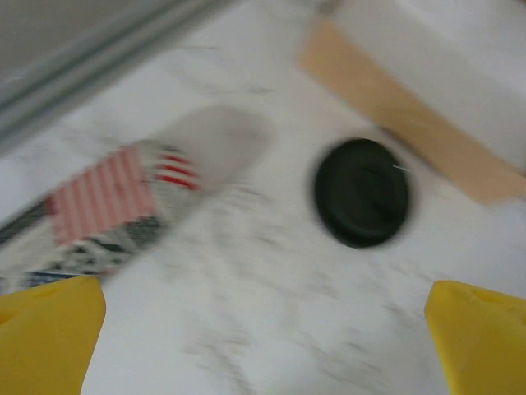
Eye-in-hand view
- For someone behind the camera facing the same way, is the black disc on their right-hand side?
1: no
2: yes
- 2
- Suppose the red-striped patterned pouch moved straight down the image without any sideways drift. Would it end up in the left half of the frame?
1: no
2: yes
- 2
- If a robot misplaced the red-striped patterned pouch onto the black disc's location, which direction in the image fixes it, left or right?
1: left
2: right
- 1
